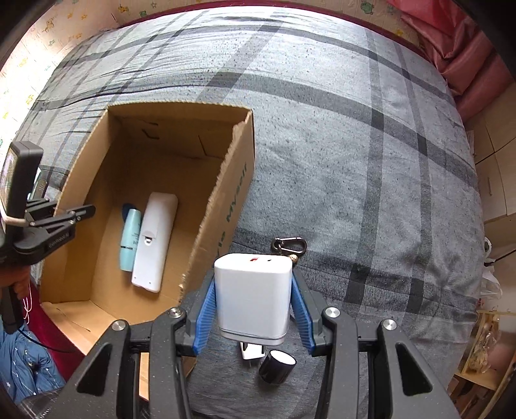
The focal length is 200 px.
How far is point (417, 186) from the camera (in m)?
0.26
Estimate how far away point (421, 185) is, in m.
0.26
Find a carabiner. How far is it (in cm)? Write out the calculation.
Location: (290, 246)
Endpoints: (274, 238), (304, 254)
Span in the image = √((304 − 274)² + (254 − 238)²) = 34 px
True span ≈ 4.3 cm
Distance from the camera = focal length × true span ÷ span in the image = 200 × 4.3 ÷ 34 = 25.3 cm
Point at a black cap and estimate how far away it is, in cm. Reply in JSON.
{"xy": [276, 366], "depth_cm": 18.9}
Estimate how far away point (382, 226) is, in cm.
24.6
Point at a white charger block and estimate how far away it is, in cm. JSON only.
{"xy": [253, 297], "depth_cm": 10.1}
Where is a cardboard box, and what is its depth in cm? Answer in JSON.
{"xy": [225, 190], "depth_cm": 16.5}
